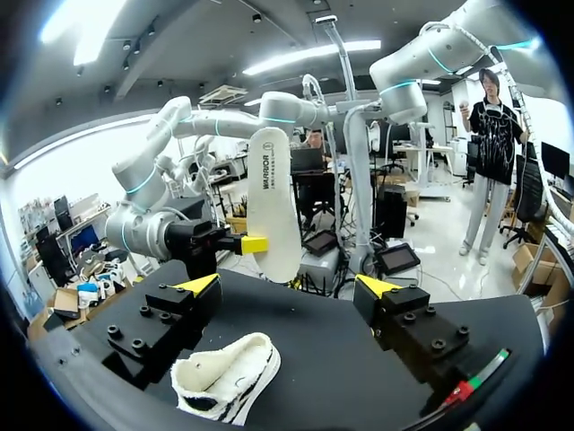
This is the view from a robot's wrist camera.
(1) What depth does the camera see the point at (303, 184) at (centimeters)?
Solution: It's roughly 169.9 cm from the lens.
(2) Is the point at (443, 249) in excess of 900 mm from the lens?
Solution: yes
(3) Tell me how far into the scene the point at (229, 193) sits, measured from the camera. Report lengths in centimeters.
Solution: Estimated at 316.1 cm.
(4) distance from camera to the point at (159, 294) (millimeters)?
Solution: Roughly 62 mm.
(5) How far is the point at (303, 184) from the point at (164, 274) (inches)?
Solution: Somewhere around 54.3 in.
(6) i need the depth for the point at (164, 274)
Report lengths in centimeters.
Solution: The point at (164, 274) sits about 52.3 cm away.
